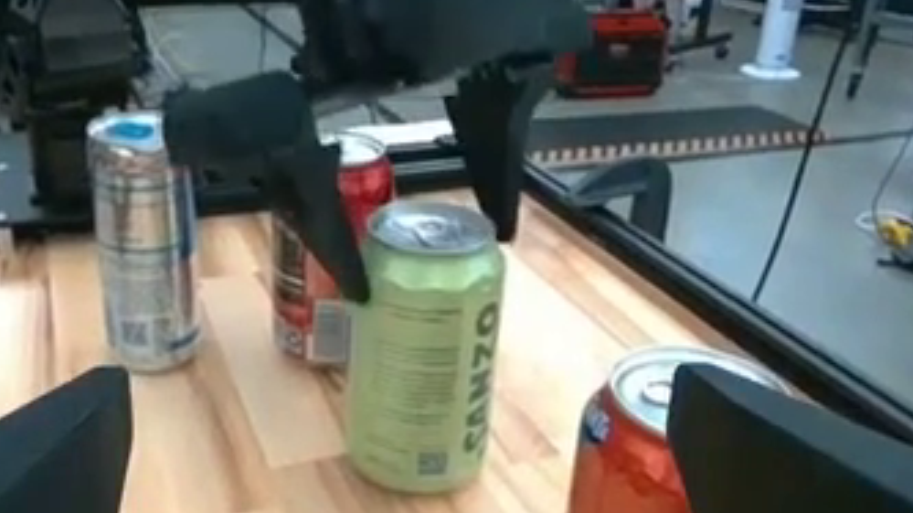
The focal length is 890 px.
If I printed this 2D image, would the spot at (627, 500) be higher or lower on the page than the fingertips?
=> Lower.
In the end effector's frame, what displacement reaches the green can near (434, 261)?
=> 32mm right; 77mm down; 237mm forward.
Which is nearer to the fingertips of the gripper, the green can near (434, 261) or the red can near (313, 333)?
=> The green can.
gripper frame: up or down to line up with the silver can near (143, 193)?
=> Down.
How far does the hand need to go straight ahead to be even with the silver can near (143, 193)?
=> 335mm.
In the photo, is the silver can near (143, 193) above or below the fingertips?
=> Above.
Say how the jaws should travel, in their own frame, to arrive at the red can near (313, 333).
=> 18mm left; 159mm down; 339mm forward.
